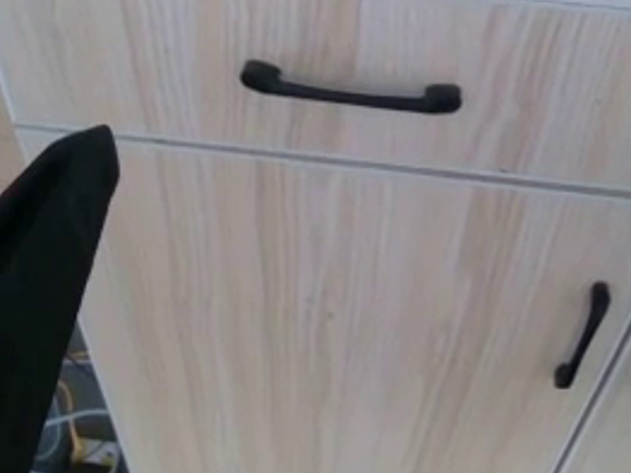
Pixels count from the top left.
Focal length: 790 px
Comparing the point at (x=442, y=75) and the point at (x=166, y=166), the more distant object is the point at (x=166, y=166).
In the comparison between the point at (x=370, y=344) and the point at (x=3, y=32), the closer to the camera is the point at (x=3, y=32).
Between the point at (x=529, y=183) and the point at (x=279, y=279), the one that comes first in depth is the point at (x=529, y=183).
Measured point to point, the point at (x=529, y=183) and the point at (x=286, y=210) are 168 mm apart.
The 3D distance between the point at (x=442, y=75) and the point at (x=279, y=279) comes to 230 mm.
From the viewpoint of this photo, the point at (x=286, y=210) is 553 mm away.
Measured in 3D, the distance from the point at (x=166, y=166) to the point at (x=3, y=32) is 131 mm.
